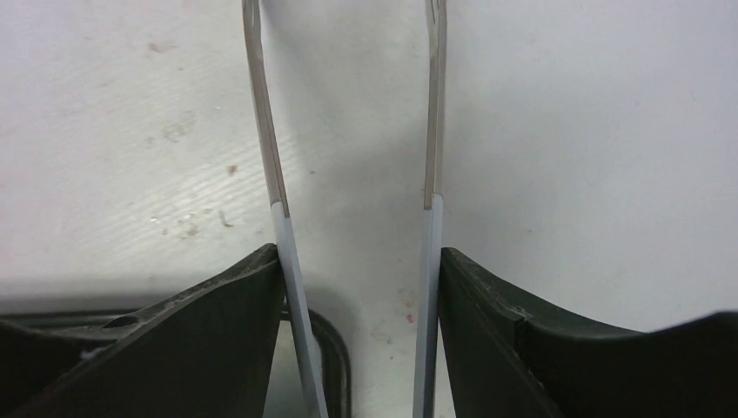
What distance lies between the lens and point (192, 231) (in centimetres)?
20.6

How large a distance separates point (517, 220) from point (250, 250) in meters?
0.155

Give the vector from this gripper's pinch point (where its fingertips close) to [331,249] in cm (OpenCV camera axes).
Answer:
(-1.7, 0.5, 6.5)

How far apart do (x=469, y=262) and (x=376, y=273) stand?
103 mm

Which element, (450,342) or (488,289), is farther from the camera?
(450,342)

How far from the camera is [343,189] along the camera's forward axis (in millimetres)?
212

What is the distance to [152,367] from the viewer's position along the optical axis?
0.056 meters

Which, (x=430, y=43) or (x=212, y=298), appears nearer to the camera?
(x=212, y=298)

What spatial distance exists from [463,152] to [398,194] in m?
0.044

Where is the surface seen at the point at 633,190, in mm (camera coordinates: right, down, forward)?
(162, -11, 227)

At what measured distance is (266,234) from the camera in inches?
8.25

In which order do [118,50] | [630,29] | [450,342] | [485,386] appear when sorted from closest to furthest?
[485,386] < [450,342] < [118,50] < [630,29]

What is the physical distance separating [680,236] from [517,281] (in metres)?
0.109

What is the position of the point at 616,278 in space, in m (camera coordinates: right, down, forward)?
(0.155, 0.043, 0.231)

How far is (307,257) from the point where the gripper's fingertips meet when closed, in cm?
7.1

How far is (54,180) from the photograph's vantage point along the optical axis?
0.647 feet

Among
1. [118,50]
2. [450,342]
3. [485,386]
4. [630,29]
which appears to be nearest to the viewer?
[485,386]

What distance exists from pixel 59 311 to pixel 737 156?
40.7 cm

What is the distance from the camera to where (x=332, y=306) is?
0.217 meters

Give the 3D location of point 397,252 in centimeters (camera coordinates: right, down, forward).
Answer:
(1.8, 2.6, 21.8)

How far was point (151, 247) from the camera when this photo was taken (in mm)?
205

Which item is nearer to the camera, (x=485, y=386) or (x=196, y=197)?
(x=485, y=386)

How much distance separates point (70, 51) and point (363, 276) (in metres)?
0.194

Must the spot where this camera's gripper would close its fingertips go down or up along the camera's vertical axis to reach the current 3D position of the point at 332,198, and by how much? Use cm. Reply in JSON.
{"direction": "up", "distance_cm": 2.4}

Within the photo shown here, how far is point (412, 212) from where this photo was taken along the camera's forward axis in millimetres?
216

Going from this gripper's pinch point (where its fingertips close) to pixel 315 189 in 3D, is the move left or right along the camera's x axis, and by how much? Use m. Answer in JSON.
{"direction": "left", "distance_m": 0.025}

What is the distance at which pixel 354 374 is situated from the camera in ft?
0.727
